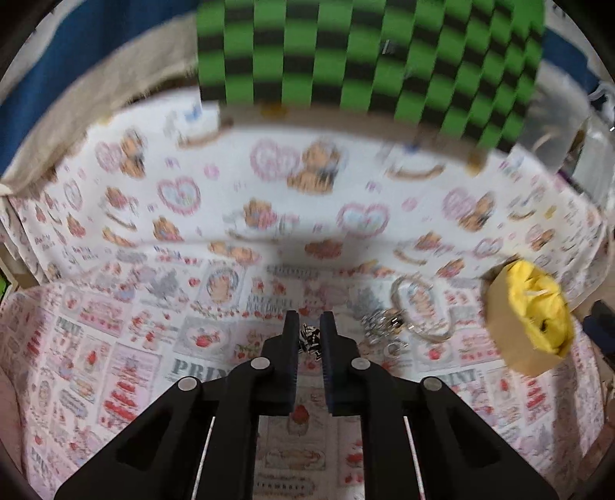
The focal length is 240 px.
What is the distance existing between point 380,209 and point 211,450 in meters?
0.154

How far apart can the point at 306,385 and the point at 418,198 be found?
5.58 inches

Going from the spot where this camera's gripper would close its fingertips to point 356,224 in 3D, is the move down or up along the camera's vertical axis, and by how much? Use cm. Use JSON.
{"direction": "up", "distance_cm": 5.7}

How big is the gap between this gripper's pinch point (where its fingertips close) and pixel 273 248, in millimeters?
74

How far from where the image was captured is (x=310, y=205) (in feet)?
0.493

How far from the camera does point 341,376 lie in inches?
2.90

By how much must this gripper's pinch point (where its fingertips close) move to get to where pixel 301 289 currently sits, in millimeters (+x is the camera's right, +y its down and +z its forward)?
(-3, -8, 57)

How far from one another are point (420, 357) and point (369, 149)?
149 millimetres

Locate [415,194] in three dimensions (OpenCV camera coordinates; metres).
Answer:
(0.072, -0.041, 0.139)

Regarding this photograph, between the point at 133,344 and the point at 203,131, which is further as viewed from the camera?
the point at 133,344

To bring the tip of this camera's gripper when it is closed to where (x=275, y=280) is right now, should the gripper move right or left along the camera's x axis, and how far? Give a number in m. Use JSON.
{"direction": "left", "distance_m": 0.025}

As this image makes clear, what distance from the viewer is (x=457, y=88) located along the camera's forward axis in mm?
70

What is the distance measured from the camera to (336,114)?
0.108 metres

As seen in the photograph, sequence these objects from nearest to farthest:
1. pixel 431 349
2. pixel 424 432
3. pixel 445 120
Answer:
1. pixel 424 432
2. pixel 445 120
3. pixel 431 349

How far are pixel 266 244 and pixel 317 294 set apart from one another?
0.184ft

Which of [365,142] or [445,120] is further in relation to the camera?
[365,142]

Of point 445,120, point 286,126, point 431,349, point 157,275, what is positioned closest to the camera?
point 445,120

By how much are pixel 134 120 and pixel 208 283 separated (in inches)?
5.59

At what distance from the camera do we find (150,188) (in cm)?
14.1

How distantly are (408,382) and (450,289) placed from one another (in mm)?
160

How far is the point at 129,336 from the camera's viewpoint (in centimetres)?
14.1

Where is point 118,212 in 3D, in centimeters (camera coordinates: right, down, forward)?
(-16.7, -3.9, 15.8)

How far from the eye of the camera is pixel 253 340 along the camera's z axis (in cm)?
15.3

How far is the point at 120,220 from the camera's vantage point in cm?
16.5

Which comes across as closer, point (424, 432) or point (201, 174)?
point (424, 432)

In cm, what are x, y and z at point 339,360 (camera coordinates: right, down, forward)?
(1.2, 3.9, 8.1)

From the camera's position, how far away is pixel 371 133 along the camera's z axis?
114 millimetres
